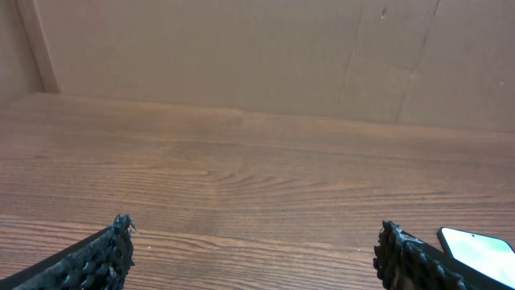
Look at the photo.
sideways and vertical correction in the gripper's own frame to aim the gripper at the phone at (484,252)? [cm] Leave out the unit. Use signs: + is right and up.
(+25.8, -16.7)
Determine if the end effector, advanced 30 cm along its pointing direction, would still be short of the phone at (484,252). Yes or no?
No.
